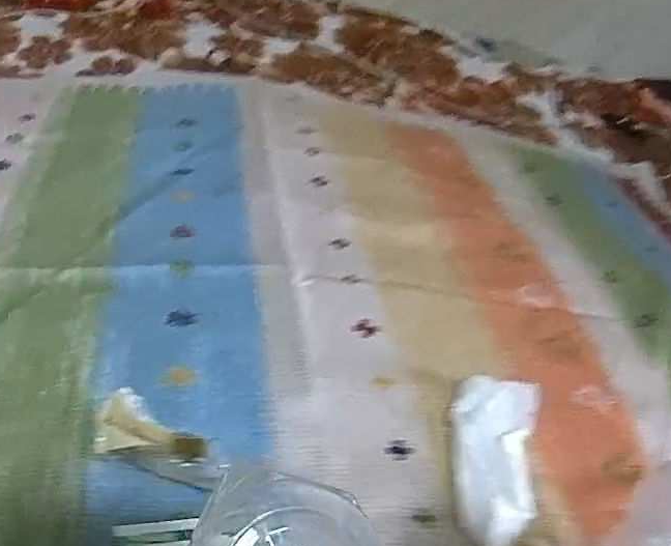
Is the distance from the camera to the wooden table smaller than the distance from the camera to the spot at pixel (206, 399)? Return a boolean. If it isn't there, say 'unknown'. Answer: unknown
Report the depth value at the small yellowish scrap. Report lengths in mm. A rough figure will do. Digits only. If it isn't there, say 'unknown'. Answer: 344
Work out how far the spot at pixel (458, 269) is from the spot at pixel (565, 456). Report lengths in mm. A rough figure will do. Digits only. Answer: 224
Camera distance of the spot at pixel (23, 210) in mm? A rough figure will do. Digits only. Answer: 543
